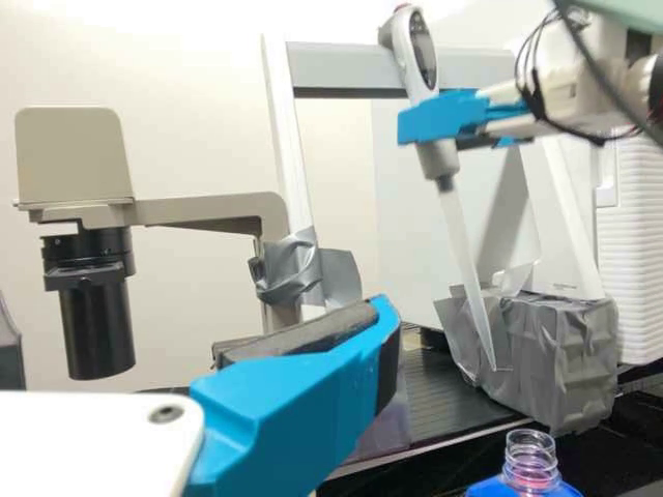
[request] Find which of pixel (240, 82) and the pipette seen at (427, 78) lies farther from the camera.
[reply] Pixel (240, 82).
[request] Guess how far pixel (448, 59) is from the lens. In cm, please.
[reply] 45.4 centimetres.
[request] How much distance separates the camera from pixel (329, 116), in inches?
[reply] 47.7 inches.
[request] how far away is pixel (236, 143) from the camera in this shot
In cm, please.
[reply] 110.7 centimetres.
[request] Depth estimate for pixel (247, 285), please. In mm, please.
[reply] 1160 millimetres.
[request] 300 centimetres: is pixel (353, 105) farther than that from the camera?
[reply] No.
